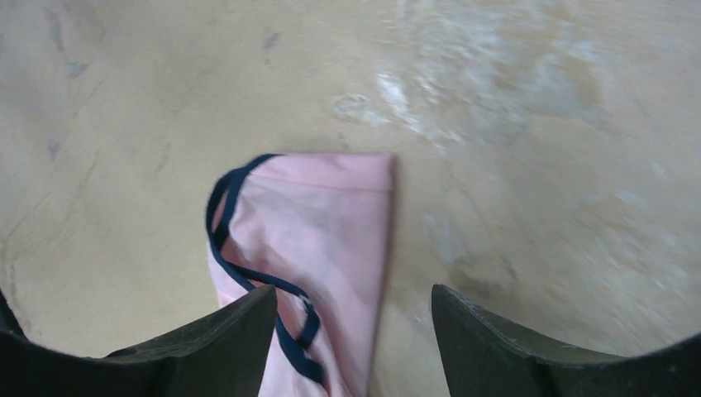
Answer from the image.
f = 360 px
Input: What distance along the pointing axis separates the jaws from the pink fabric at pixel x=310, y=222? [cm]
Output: 4.9 centimeters
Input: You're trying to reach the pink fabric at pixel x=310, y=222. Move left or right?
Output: Left
